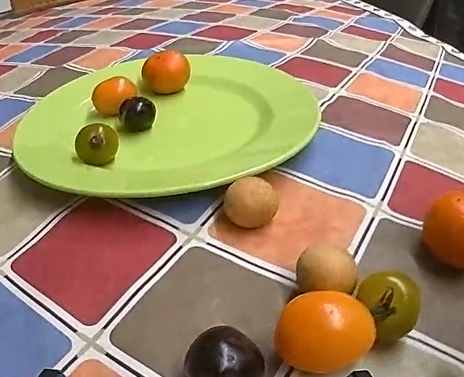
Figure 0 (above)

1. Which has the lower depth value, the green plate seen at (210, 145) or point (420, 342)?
point (420, 342)
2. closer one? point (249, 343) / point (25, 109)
point (249, 343)
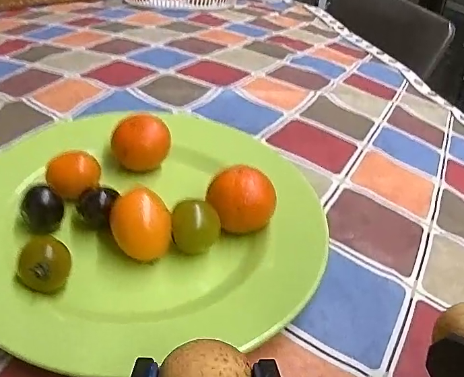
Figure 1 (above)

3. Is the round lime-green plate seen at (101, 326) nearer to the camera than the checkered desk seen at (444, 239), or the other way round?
round lime-green plate
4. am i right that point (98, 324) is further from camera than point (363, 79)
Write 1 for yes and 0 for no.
0
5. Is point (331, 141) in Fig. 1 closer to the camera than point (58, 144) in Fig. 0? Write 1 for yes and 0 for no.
0
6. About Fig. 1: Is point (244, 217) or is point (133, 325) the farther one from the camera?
point (244, 217)
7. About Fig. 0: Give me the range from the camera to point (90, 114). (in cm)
31.7
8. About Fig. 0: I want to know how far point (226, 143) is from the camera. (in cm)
27.7
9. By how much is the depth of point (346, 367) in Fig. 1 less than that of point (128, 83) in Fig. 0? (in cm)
12.9
